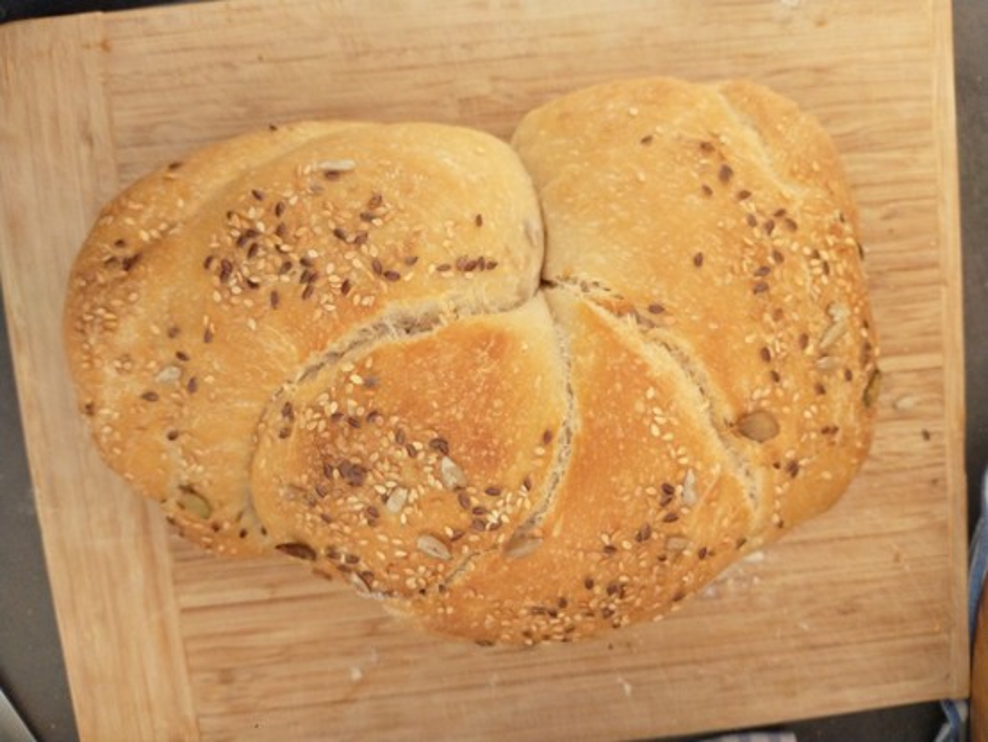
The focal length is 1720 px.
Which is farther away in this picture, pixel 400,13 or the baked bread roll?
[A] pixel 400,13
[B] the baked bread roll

[A]

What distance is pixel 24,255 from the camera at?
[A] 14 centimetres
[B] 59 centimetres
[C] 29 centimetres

[B]

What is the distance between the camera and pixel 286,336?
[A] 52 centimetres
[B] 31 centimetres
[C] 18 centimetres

[A]

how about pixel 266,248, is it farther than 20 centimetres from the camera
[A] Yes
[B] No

[A]

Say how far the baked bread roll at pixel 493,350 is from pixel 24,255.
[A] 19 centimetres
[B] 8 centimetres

[A]

